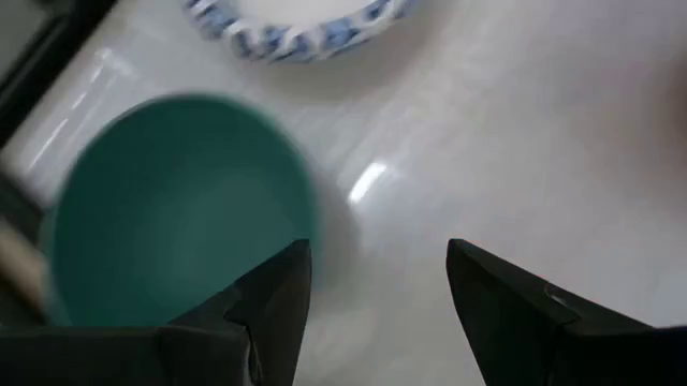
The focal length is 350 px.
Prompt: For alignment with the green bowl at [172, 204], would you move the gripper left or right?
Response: My answer: left.

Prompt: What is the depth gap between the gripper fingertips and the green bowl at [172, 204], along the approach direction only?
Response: Approx. 5.4 in.

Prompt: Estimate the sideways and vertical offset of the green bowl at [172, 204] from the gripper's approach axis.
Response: Shift 5.4 in to the left and 1.4 in down.

